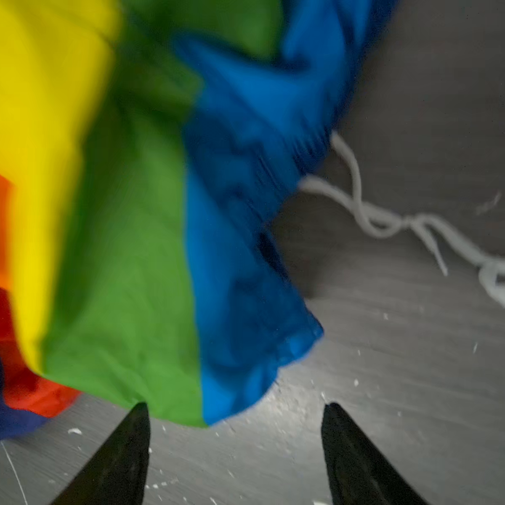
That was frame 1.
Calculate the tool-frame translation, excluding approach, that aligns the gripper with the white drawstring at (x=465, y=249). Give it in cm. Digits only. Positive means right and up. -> 11.3, 2.5
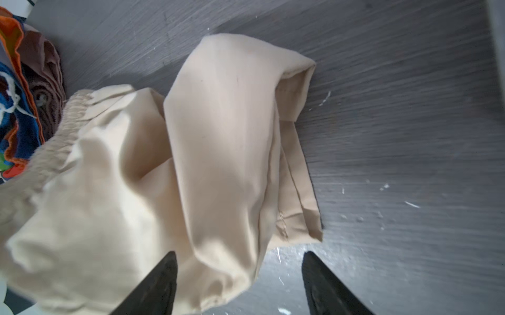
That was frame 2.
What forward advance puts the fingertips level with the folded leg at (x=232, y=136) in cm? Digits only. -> 5.0
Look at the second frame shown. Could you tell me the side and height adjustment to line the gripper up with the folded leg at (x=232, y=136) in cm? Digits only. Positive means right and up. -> -0.7, 4.6
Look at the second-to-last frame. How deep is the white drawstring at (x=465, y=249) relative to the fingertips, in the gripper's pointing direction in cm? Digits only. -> 6.5
